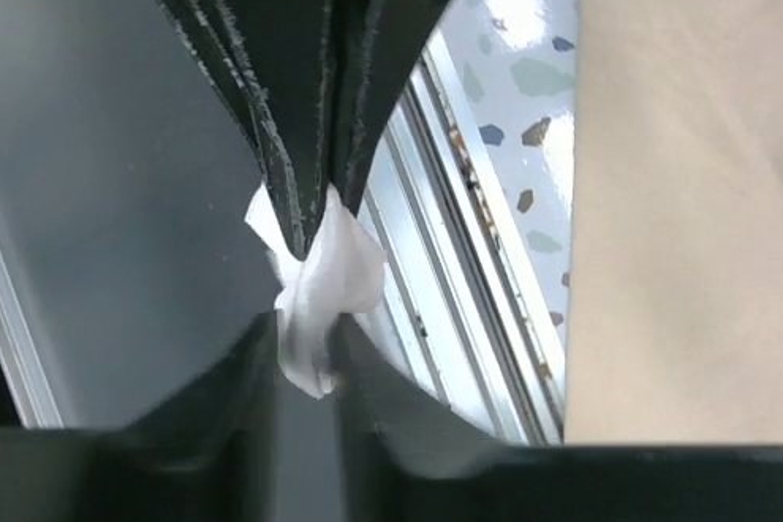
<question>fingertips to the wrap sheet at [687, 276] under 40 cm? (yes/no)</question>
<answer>Yes</answer>
